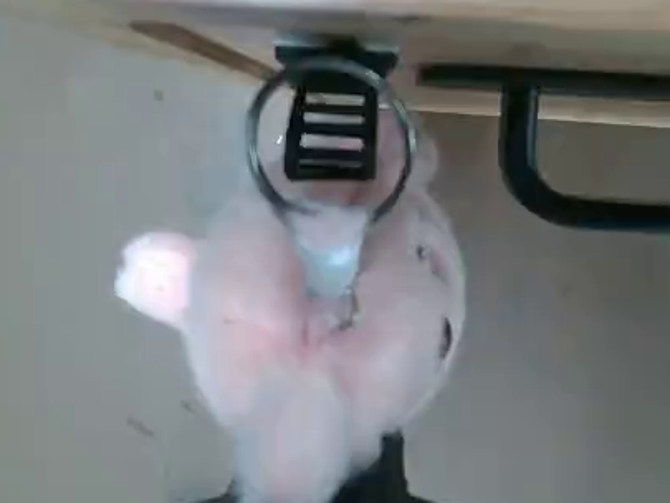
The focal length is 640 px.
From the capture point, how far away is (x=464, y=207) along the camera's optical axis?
39.4 centimetres

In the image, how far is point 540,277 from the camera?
399 mm

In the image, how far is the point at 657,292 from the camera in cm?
39.5

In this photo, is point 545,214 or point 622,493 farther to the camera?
point 622,493

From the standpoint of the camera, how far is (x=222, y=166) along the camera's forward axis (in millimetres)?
402

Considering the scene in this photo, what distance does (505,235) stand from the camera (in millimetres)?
396

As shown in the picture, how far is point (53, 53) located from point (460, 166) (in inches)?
10.13

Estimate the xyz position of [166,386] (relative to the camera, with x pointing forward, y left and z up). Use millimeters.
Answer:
(432, 112, -90)

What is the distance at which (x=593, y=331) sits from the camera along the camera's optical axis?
1.321 feet

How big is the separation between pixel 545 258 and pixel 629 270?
0.054 m

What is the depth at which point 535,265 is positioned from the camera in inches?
15.66

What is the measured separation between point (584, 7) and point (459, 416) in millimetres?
382

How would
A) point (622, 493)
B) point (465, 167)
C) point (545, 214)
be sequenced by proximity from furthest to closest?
point (622, 493)
point (465, 167)
point (545, 214)

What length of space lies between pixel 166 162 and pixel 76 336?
132 millimetres

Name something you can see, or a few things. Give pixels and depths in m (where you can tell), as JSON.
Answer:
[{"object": "hook", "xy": [614, 205], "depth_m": 0.142}, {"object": "pink doll", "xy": [318, 343]}]

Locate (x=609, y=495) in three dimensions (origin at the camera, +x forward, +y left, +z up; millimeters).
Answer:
(423, -187, -166)

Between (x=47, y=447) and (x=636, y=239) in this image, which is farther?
(x=47, y=447)

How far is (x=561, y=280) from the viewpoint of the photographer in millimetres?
398
